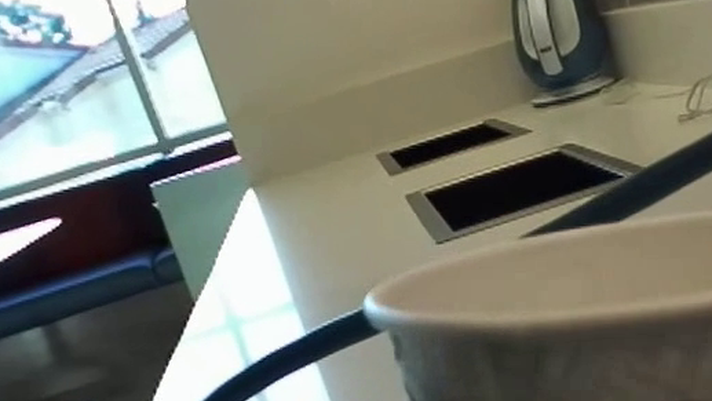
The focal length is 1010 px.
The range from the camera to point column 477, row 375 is 0.13 meters.
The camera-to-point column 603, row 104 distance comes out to 1.23 meters.
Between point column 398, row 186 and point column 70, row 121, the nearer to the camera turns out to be point column 398, row 186.
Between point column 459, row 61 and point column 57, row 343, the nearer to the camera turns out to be point column 459, row 61.
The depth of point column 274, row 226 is 1.10 meters.
